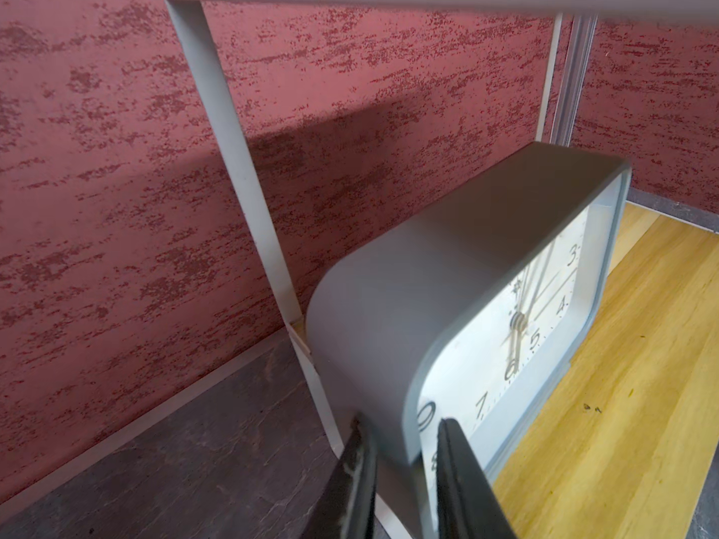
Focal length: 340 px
1. Do you know how far the fingertips are from the grey clock at (449,268)? Measure in inches. Digits only.
1.8
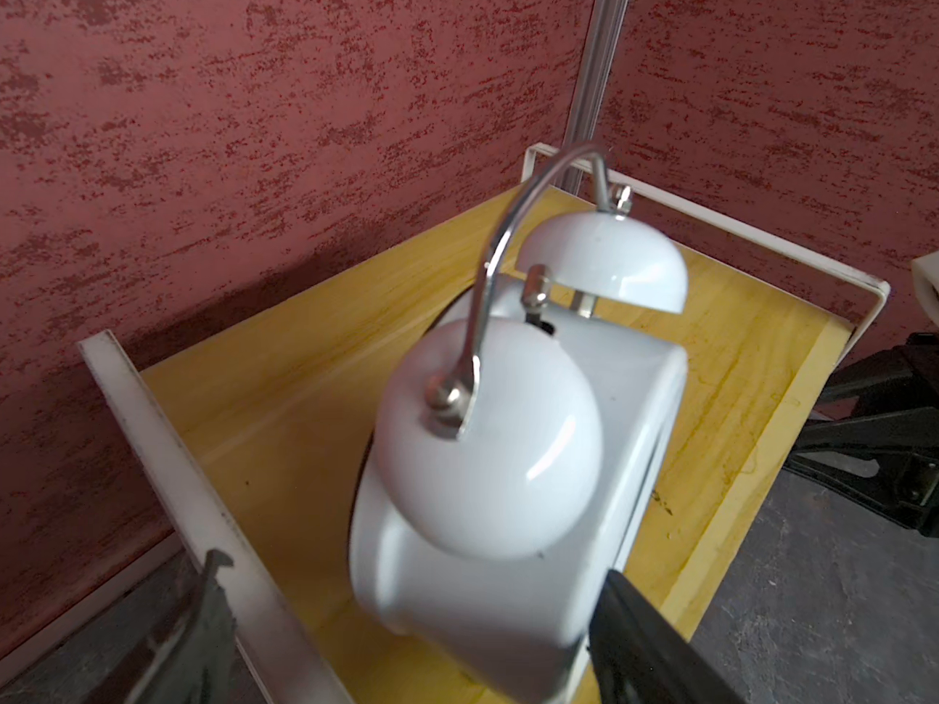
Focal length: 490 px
2. Do you know how far the fingertips are from the white twin-bell alarm clock at (516,490)? Measure in inches. Digits only.
1.5
